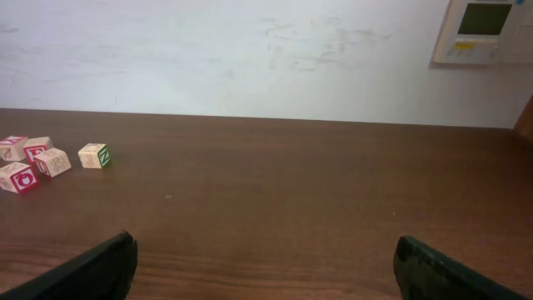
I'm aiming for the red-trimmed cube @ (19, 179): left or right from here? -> left
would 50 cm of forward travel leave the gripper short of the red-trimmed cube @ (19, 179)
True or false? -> false
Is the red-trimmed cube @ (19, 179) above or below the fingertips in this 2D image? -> above
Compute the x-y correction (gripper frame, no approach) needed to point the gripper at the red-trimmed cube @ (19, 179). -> left: 34.0 cm, down: 12.1 cm
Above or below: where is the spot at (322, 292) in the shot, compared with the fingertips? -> below
